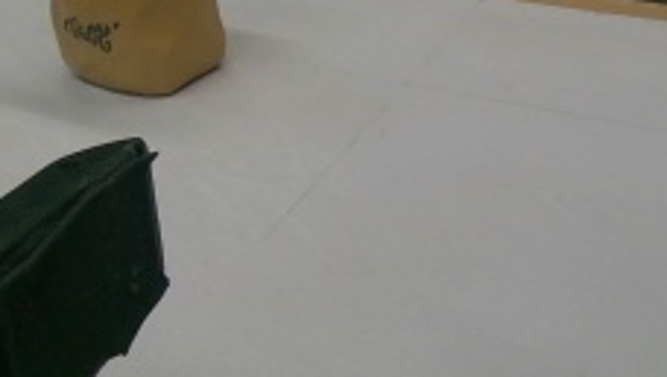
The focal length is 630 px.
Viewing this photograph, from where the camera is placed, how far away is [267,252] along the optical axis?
227mm

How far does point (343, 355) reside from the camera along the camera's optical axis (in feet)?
0.62

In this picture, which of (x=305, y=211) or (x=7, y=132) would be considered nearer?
(x=305, y=211)

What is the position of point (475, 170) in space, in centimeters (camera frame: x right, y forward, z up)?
(6.0, 26.2, 0.7)

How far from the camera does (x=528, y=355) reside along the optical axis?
0.18m

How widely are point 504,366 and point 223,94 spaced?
0.668 feet

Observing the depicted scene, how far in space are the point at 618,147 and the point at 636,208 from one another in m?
0.04

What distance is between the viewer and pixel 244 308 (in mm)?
207

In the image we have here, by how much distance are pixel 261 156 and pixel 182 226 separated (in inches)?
2.02

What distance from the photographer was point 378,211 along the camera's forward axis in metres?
0.24

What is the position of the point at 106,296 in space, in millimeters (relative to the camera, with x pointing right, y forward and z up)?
(-26, 79, -13)

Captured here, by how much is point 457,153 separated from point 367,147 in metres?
0.04

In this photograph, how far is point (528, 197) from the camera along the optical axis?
0.804 feet

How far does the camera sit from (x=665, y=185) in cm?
24.6

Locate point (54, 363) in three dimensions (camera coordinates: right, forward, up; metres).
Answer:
(-0.028, 0.070, -0.018)

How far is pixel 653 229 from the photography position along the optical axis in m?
0.23

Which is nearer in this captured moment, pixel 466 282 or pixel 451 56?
pixel 466 282

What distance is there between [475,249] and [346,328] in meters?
0.06

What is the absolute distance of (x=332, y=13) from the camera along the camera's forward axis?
419 millimetres

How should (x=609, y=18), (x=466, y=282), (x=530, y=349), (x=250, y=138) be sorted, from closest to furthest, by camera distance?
(x=530, y=349) → (x=466, y=282) → (x=250, y=138) → (x=609, y=18)

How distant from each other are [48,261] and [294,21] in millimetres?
359

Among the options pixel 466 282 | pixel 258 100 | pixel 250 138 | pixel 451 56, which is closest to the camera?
pixel 466 282

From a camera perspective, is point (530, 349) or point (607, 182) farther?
point (607, 182)
